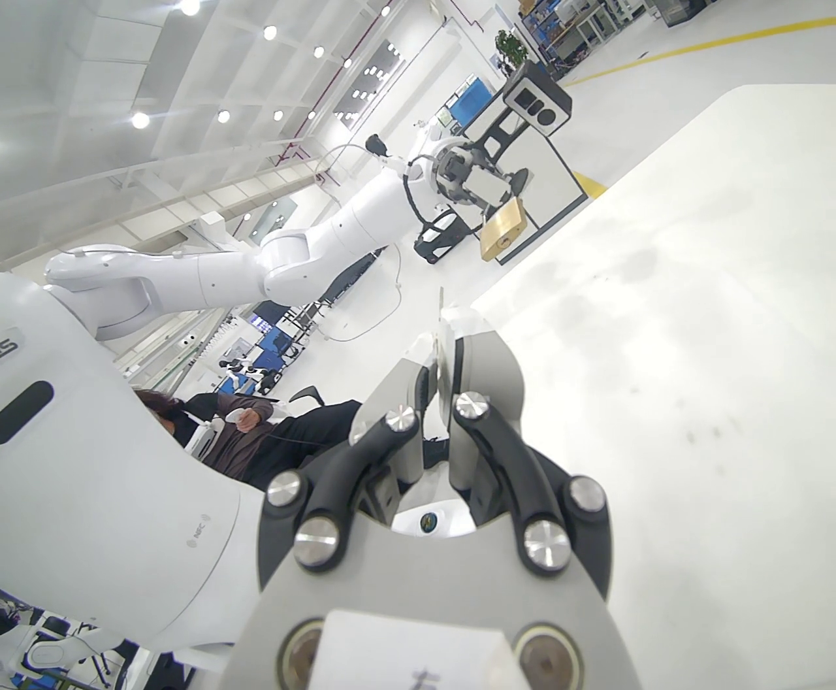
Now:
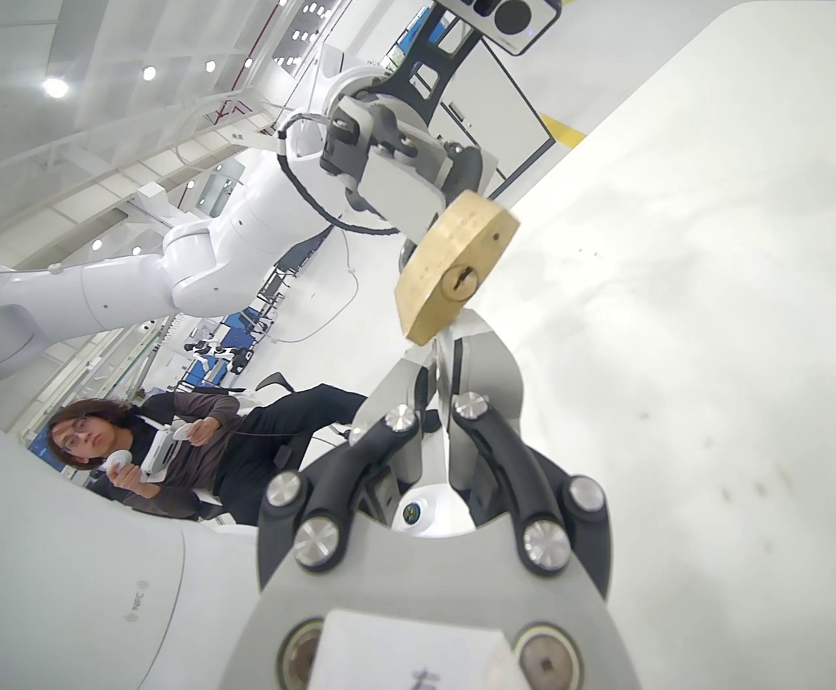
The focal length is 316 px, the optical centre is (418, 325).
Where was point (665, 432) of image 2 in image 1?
[651, 400]
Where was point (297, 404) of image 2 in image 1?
[326, 417]
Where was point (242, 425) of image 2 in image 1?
[274, 431]
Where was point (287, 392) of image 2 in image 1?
[318, 405]
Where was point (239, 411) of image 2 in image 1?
[270, 420]
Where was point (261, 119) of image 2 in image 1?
[317, 165]
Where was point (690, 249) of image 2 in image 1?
[679, 271]
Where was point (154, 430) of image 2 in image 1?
[195, 425]
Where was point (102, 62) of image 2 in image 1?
[184, 103]
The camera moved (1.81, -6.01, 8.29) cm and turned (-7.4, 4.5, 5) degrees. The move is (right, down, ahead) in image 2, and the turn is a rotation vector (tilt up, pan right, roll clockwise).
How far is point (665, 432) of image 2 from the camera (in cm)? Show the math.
Match in image 1: (651, 400)
Lens distortion: too large to triangulate
Estimated depth ≈ 20.7 cm
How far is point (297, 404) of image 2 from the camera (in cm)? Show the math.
Match in image 1: (326, 417)
Lens distortion: small
Without the rotation = (326, 417) rotated by (7.4, -4.5, -5) degrees = (308, 384)
Disparity in y = 384 - 404 = -20 px
Pixels from centre = 384 - 325 = 59 px
Depth = (focal length · move down - pixels from centre · move ahead) / disparity = (316 · (-6.01) - 59 · 8.29) / (-20) = (-1899.16 - 489.11) / (-20) = -2388.27 / (-20) = 119.4 cm
